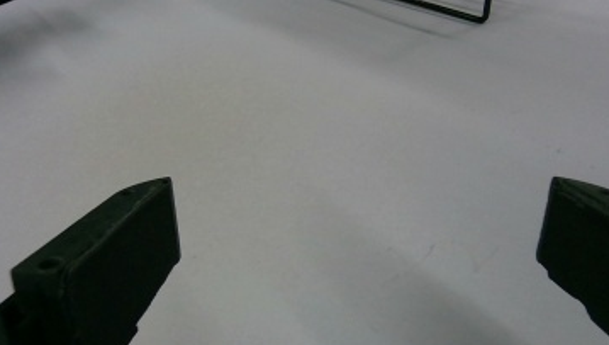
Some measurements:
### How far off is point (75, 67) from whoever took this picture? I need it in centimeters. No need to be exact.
Depth: 33 cm.

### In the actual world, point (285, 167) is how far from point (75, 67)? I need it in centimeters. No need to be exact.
I'd say 25 cm.

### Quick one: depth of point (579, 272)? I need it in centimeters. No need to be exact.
Approximately 8 cm.

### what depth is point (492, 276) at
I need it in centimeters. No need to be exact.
Approximately 14 cm.

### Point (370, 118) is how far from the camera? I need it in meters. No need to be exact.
0.21 m.

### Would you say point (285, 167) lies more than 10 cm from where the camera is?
yep

